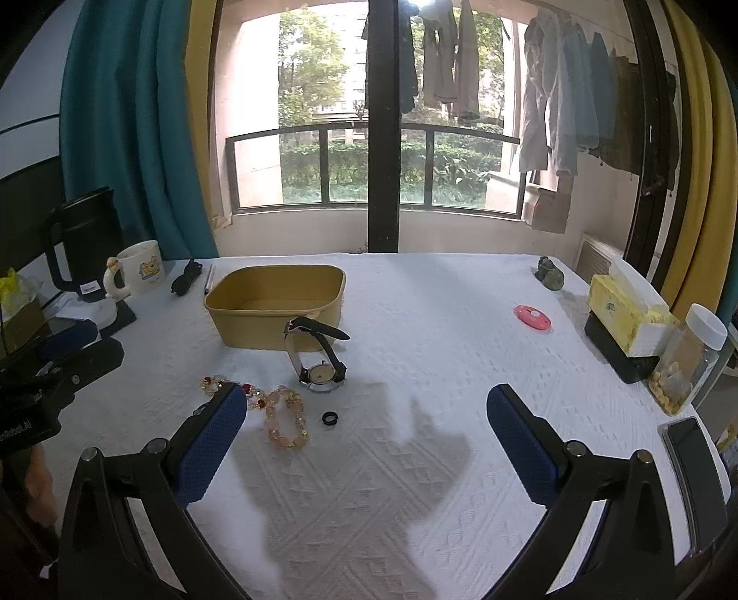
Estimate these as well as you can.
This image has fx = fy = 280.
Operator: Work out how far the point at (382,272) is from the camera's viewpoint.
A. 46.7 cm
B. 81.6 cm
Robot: A.
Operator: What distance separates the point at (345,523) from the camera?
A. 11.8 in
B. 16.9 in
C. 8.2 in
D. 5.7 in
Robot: D.
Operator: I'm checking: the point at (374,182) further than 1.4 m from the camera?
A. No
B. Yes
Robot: A.
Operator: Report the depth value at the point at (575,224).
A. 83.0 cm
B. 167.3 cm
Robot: B.
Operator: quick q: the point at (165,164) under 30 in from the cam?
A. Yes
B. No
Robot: A.
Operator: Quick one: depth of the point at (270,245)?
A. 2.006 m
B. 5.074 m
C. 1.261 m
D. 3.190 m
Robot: A.
